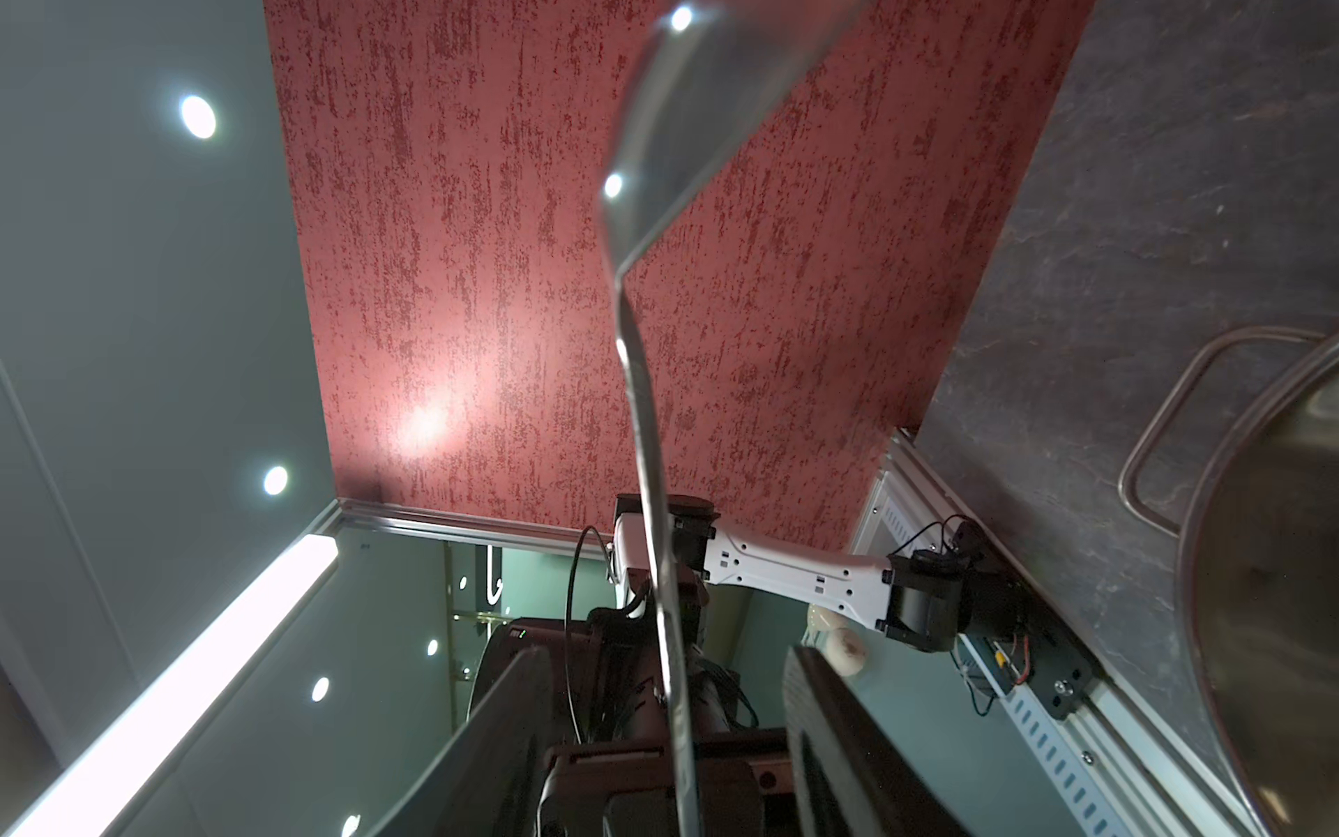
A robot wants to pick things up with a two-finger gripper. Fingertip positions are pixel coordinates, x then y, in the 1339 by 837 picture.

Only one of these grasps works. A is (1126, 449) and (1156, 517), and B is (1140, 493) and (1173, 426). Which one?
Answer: A

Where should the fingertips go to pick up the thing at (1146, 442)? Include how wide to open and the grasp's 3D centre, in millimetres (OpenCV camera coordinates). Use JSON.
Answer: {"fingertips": [[1124, 444], [1193, 480]], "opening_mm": 43, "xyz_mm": [305, 30, 288]}

